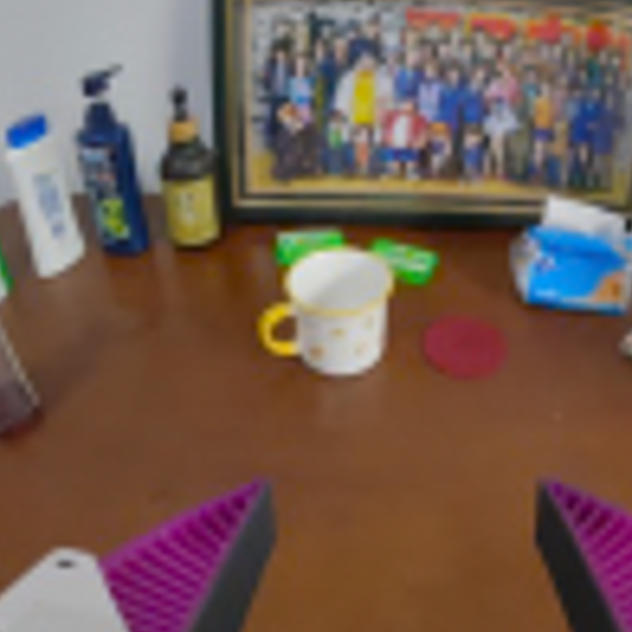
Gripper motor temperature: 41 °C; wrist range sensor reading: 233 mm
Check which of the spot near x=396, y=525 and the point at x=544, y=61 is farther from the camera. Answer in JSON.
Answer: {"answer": "point at x=544, y=61"}
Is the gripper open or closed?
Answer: The gripper is open.
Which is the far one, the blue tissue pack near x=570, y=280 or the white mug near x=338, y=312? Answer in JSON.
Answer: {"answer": "blue tissue pack"}
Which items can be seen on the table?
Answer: Mug, bottles, tissue pack, green packets, round coaster, framed group photograph
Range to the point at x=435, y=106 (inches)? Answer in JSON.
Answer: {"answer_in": 26}
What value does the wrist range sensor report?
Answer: 233 mm
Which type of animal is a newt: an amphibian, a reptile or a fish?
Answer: An amphibian
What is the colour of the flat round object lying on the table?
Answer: Dark red
